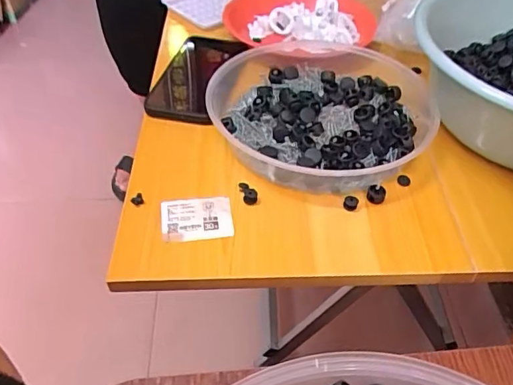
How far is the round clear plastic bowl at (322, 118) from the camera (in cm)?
50.5
